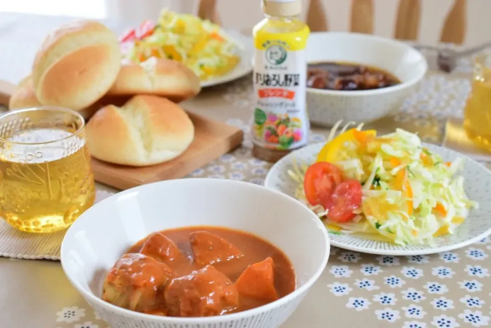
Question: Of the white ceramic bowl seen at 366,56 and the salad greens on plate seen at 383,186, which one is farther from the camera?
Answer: white ceramic bowl

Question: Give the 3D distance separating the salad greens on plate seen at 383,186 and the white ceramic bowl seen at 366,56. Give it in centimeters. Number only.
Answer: 30.9

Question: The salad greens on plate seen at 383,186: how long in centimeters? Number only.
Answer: 17.6

